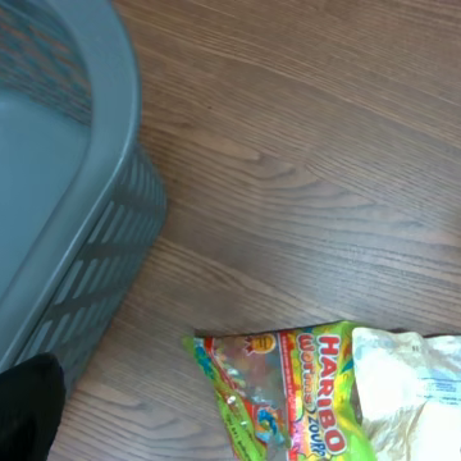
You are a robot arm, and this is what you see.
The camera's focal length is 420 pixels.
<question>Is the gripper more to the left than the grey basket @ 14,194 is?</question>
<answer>no</answer>
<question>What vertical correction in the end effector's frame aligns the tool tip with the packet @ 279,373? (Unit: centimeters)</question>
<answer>It's 21.6 cm down in the gripper's frame.</answer>
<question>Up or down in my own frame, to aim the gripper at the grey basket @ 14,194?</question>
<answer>Go down.</answer>
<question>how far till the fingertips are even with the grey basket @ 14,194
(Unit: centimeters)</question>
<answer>33.5 cm forward.</answer>
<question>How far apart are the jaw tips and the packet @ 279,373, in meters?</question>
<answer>It measures 0.308 m.</answer>
